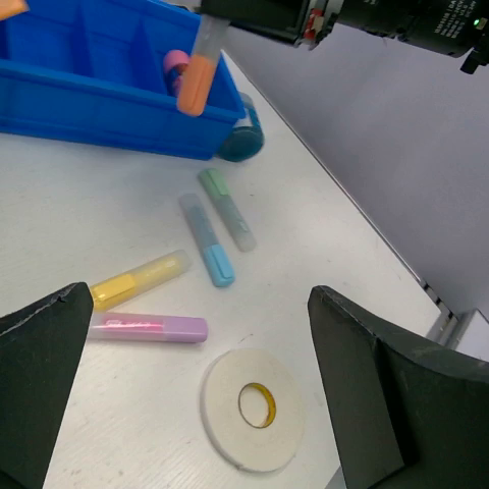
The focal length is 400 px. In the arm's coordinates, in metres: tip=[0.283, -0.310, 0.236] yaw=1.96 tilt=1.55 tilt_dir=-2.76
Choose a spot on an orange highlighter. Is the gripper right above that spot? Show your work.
Orange highlighter: pixel (196, 69)
Spot straight below the gripper: (71, 425)
Gap right in the picture ≈ 0.009 m
Gap up in the picture ≈ 0.231 m
Picture right, in the arm's axes = (cos(yaw), sin(yaw)) = (cos(1.96), sin(1.96)) = (-0.379, 0.925)
Picture up, in the arm's axes = (-sin(yaw), cos(yaw)) = (-0.925, -0.379)
Move = gap right × picture right + gap up × picture up = 0.009 × (-0.379, 0.925) + 0.231 × (-0.925, -0.379) = (-0.217, -0.079) m
New position = tip + move = (0.283, -0.310) + (-0.217, -0.079) = (0.066, -0.389) m
Distance to move = √((-0.217)² + (-0.079)²) = 0.231 m
Lined up (within 0.02 m)? 0.231 ≥ 0.02, so no
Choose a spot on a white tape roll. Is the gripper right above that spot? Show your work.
White tape roll: pixel (254, 408)
Spot straight below the gripper: (71, 425)
Gap right in the picture ≈ 0.165 m
Gap up in the picture ≈ 0.035 m
Picture right, in the arm's axes = (cos(yaw), sin(yaw)) = (cos(1.96), sin(1.96)) = (-0.379, 0.925)
Picture up, in the arm's axes = (-sin(yaw), cos(yaw)) = (-0.925, -0.379)
Move = gap right × picture right + gap up × picture up = 0.165 × (-0.379, 0.925) + 0.035 × (-0.925, -0.379) = (-0.095, 0.139) m
New position = tip + move = (0.283, -0.310) + (-0.095, 0.139) = (0.188, -0.171) m
Distance to move = √((-0.095)² + 0.139²) = 0.168 m
Lined up (within 0.02 m)? 0.168 ≥ 0.02, so no
